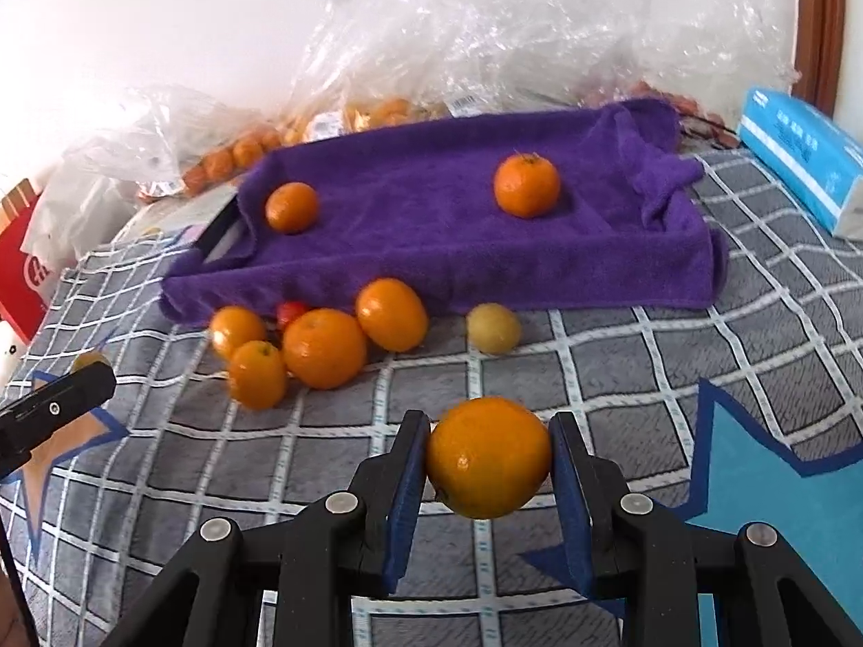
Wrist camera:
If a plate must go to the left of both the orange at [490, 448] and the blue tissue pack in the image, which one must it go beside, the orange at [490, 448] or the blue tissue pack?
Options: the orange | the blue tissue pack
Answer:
the orange
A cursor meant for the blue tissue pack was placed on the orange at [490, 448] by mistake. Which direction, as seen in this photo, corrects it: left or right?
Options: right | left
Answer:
right
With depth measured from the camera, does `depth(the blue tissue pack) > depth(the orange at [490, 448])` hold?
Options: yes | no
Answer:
yes
